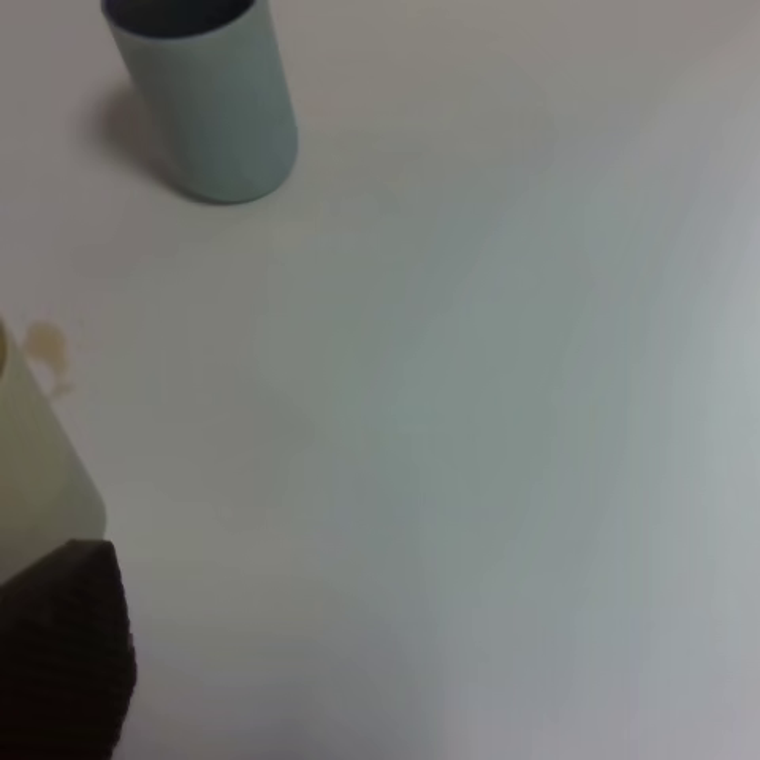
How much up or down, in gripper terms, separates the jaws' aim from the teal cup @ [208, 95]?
3.2 cm up
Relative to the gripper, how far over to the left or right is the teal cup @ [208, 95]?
12.8 cm left
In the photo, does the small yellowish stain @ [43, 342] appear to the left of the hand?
Yes
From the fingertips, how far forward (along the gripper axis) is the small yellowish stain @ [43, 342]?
Roughly 29.6 cm
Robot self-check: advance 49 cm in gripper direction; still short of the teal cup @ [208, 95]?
No
